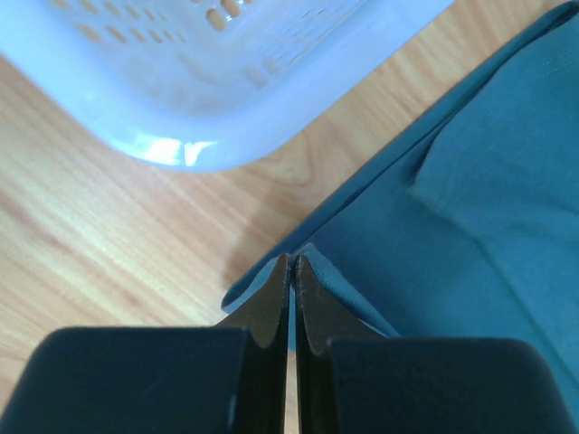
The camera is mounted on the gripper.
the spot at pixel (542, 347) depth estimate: 266 millimetres
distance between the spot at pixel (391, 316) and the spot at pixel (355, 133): 125 millimetres
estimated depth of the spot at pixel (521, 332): 258 millimetres
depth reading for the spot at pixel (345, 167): 206 millimetres
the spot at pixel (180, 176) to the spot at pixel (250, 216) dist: 45 millimetres
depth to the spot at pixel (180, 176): 195 millimetres
